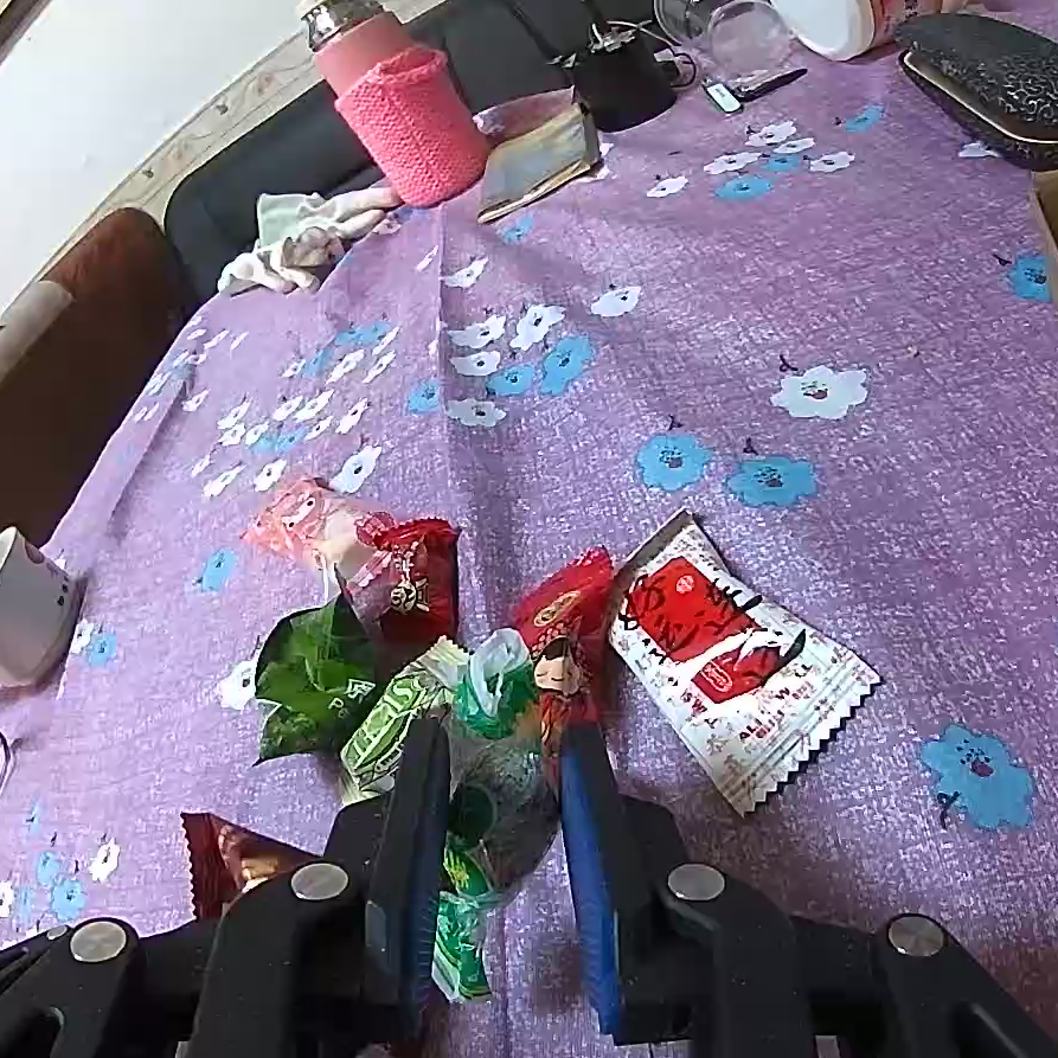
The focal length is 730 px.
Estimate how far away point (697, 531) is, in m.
0.181
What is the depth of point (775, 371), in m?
0.204
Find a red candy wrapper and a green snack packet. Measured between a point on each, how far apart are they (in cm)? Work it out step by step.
Red candy wrapper: pixel (560, 619), depth ≈ 17.5 cm
Green snack packet: pixel (316, 683), depth ≈ 19.5 cm
Gap in the image plane ≈ 6.8 cm
Depth gap = 19.5 − 17.5 = 2.0 cm
Total distance = √(gap in the image plane² + depth gap²) = √(6.8² + 2.0²) = 7.1 cm
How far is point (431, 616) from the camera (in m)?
0.211
